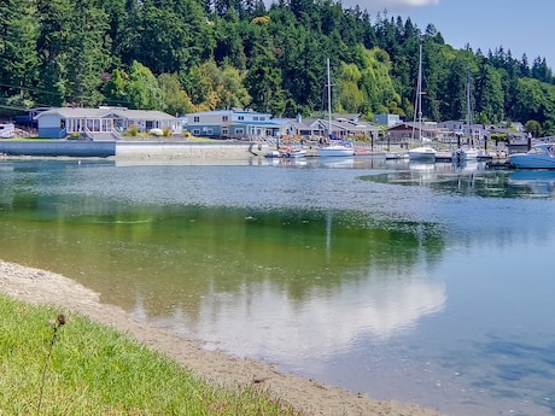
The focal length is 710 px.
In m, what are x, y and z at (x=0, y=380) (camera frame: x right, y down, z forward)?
(-3.03, 1.86, 8.31)

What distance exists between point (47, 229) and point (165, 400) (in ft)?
83.1

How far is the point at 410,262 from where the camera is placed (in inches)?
988

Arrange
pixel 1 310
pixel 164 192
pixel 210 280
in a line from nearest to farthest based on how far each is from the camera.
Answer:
pixel 1 310 → pixel 210 280 → pixel 164 192

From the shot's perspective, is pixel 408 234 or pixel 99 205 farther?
pixel 99 205

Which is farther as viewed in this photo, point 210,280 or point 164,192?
point 164,192

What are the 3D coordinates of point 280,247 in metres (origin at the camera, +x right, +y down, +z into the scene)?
(0.17, 1.46, 27.83)

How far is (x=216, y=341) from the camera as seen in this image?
608 inches

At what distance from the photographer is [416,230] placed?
33246 millimetres

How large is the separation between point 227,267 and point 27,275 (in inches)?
243

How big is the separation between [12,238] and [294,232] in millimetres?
11824

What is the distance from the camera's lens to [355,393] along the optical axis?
491 inches

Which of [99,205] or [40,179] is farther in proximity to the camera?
[40,179]

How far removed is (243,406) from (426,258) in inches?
690

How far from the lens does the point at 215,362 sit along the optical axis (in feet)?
44.6

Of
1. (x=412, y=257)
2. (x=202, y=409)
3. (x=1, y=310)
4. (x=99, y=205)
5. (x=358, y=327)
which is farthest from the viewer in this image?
(x=99, y=205)

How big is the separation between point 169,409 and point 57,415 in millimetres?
1625

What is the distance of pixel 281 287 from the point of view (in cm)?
2083

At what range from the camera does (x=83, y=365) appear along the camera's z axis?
10.1 metres

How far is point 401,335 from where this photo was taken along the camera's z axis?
52.9 feet

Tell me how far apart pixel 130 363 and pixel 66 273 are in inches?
504

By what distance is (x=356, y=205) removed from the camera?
147ft

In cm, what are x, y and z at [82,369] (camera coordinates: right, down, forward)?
(-255, 209, 986)
